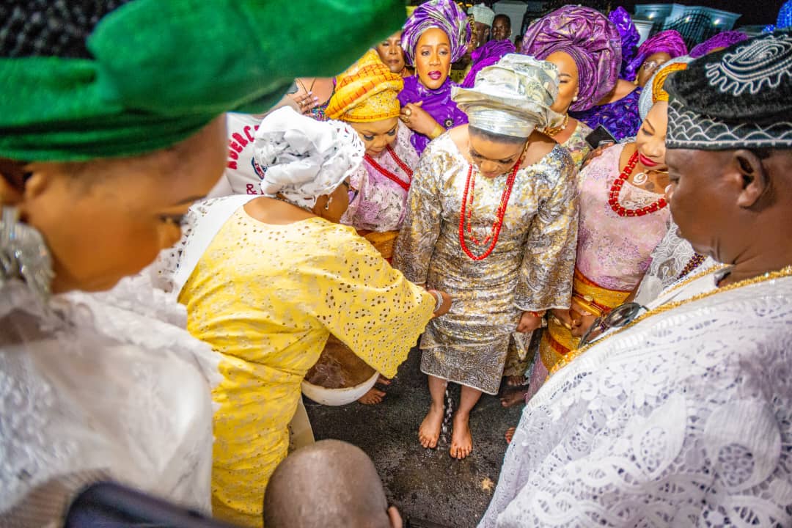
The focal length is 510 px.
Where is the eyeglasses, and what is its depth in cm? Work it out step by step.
Position in the image: (612, 320)
Endpoints: (578, 345), (641, 305)
Span in pixels = √((641 - 578)² + (345 - 305)²) = 75 px
Real span ≈ 15.4 cm
Distance from the camera = focal length × real span / span in pixels = 510 × 15.4 / 75 = 104.7 cm
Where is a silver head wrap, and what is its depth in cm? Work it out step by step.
Position in the image: (511, 97)
Endpoints: (459, 108), (557, 86)
Span in pixels = √((557 - 459)² + (108 - 86)²) = 100 px
Real span ≈ 28.0 cm
Distance from the camera = focal length × real span / span in pixels = 510 × 28.0 / 100 = 142.8 cm
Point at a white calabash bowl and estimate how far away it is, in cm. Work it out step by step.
Position in the image: (338, 392)
Endpoints: (303, 394), (376, 381)
Span in pixels = √((376 - 303)² + (394 - 381)²) = 74 px
Real span ≈ 21.1 cm
Distance from the camera = focal length × real span / span in pixels = 510 × 21.1 / 74 = 145.4 cm
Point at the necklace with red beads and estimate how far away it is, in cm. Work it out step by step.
Position in the image: (468, 215)
Endpoints: (471, 258), (518, 160)
Span in pixels = √((518 - 471)² + (258 - 160)²) = 109 px
Real span ≈ 33.7 cm
Distance from the camera = focal length × real span / span in pixels = 510 × 33.7 / 109 = 157.7 cm
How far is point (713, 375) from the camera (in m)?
0.734
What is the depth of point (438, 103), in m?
2.326
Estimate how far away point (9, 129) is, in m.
0.502
